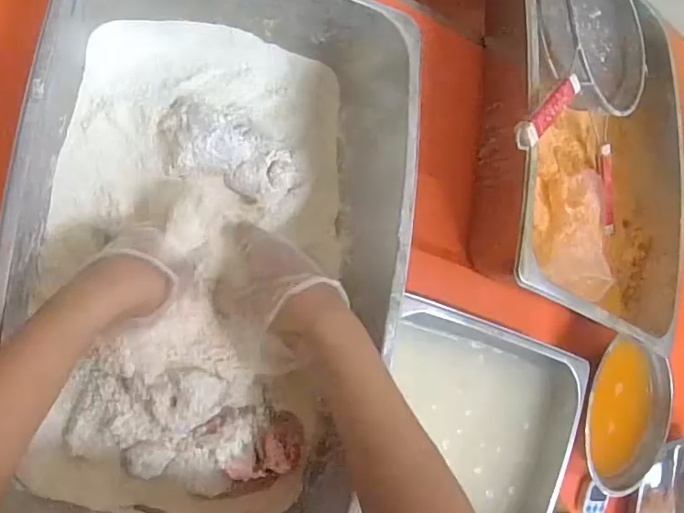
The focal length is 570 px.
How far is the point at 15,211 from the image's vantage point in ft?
1.184

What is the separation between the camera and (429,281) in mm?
687

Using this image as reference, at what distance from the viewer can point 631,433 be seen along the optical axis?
83.1 cm

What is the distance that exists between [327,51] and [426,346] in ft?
1.087

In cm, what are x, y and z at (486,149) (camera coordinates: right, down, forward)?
(20.0, -14.5, 73.4)

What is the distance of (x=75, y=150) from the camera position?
492 mm

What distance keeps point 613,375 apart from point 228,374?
630mm

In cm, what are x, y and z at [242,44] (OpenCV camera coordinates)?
(-9.4, -23.7, 59.1)

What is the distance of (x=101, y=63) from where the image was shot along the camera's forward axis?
1.694 ft

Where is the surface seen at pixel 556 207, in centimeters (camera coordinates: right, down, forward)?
(29.6, -7.5, 72.5)

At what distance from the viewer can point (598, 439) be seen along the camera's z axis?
31.14 inches

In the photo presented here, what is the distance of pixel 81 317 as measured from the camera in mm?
355

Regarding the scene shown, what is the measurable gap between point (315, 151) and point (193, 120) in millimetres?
152

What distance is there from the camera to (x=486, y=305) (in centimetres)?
69.9

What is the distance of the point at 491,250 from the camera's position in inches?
28.41
